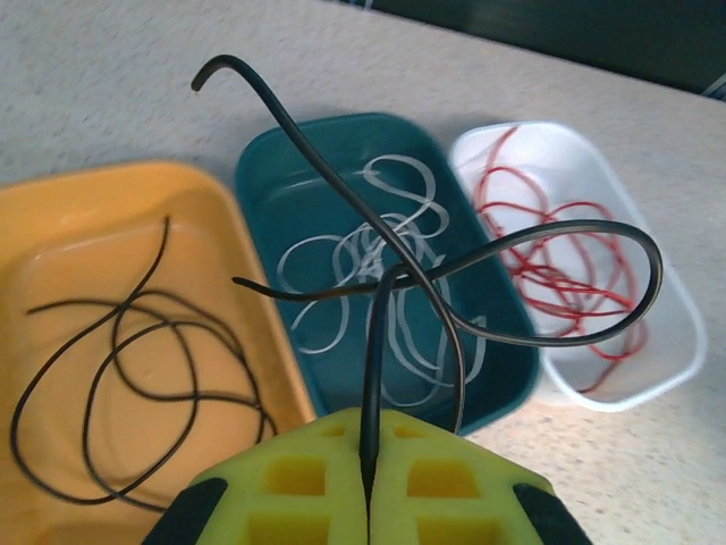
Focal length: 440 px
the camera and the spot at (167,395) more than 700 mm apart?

No.

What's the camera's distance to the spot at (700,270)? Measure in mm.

Approximately 472 mm.

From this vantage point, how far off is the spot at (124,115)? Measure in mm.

Approximately 370 mm.

